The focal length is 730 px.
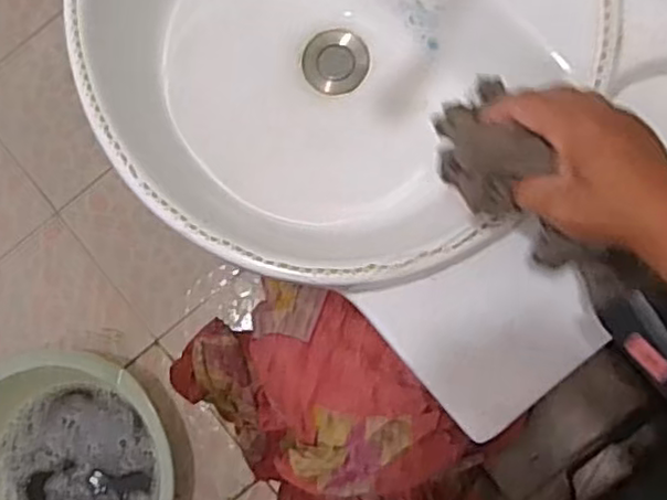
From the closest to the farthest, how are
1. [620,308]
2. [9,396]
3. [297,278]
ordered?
1. [620,308]
2. [297,278]
3. [9,396]

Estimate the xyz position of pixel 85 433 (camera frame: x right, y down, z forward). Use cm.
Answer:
(-41.6, 30.8, 118.3)

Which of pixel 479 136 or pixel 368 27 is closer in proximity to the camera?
pixel 479 136

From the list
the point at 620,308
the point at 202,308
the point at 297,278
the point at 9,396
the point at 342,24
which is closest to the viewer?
the point at 620,308

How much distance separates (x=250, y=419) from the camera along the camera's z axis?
121.2cm

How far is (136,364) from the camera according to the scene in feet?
4.040

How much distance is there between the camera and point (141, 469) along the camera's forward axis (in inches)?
46.31

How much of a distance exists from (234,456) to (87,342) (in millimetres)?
321

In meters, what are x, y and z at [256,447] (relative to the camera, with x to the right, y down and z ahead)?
(-0.132, 0.339, 1.234)

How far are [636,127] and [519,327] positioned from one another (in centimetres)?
17.0

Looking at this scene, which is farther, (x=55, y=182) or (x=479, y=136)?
(x=55, y=182)

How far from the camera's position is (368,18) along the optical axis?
0.683 meters

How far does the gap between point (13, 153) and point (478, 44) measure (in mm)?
963

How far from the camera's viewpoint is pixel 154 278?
125.7 cm

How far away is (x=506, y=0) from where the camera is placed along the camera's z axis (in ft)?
1.921

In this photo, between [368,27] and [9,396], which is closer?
[368,27]

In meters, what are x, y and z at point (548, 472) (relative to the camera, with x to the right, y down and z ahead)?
(0.352, 0.370, 1.244)

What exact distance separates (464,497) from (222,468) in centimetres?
39.7

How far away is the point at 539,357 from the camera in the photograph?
0.557 m

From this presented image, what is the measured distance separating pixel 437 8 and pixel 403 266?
24.1 cm

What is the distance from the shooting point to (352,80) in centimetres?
69.8

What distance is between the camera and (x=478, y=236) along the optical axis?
21.60 inches

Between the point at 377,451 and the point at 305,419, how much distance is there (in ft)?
0.385
